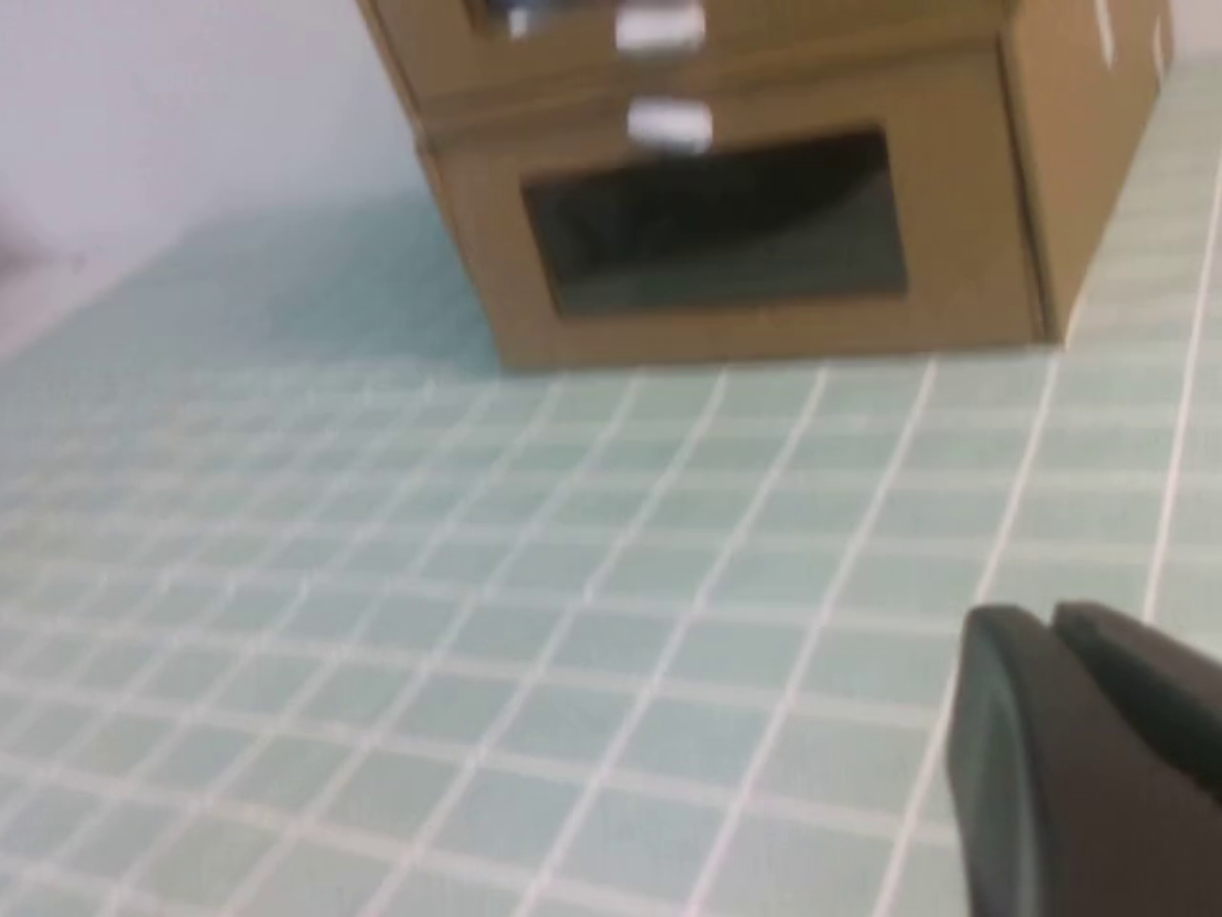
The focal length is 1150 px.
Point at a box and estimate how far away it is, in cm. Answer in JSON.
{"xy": [892, 199], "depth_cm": 46.4}
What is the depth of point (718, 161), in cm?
49.2
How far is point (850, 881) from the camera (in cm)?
30.0
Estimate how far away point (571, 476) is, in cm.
52.3
